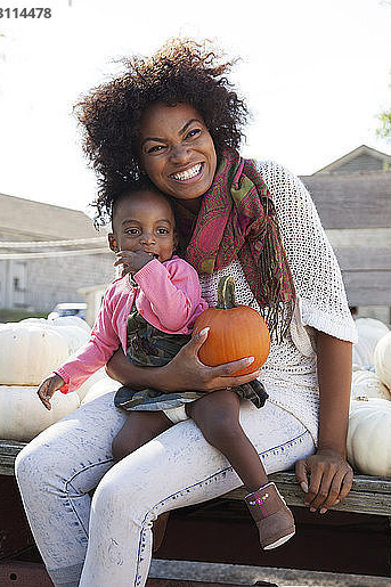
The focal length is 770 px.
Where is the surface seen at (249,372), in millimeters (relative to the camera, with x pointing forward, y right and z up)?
(2126, 149, -218)

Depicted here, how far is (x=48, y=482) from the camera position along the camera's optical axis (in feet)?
6.75

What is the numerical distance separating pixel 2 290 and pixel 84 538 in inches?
772

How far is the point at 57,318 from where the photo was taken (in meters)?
4.03

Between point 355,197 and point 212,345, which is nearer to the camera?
point 212,345

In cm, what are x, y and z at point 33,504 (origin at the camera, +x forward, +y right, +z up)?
(207, -44, -57)

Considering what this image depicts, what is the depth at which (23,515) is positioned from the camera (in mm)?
2589

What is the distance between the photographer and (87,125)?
2646 mm

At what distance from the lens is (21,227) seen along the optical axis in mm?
20941

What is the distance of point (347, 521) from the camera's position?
2783 mm

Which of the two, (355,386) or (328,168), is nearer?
(355,386)

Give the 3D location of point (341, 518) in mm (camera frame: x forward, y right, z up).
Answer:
(2802, 534, -822)

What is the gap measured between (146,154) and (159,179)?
10 cm

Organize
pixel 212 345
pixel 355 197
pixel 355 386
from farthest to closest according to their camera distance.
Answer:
pixel 355 197, pixel 355 386, pixel 212 345

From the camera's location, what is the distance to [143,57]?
2.55 meters

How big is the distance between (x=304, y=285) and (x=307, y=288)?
13mm

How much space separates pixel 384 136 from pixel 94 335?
38.7 ft

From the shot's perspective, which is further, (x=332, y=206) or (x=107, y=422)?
(x=332, y=206)

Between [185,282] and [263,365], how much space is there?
1.16 ft

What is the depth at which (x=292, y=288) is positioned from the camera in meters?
2.28

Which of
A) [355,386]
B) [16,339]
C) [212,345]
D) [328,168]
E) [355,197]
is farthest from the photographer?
[328,168]

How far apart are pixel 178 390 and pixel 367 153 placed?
58.8 ft

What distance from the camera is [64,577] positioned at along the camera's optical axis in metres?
2.05
